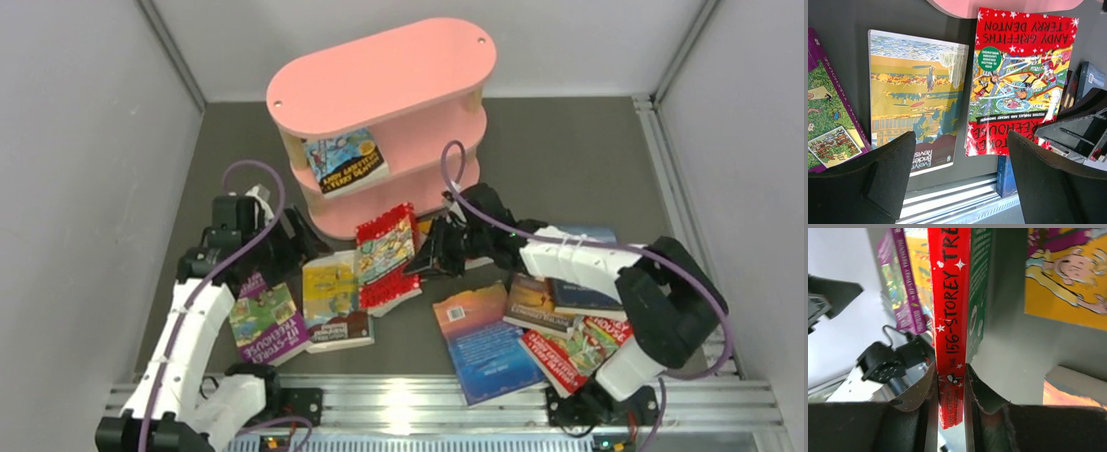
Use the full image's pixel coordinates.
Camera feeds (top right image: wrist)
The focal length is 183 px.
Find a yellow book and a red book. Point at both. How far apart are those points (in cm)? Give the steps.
Yellow book: at (917, 98), depth ≈ 23.8 cm
Red book: at (1018, 79), depth ≈ 24.9 cm
Offset in the image plane ≈ 13.7 cm
Depth offset = 24.9 - 23.8 = 1.1 cm
Total distance = √(offset in the image plane² + depth offset²) = √(13.7² + 1.1²) = 13.7 cm
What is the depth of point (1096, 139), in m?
0.25
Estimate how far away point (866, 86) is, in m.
0.22
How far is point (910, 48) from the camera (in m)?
0.21
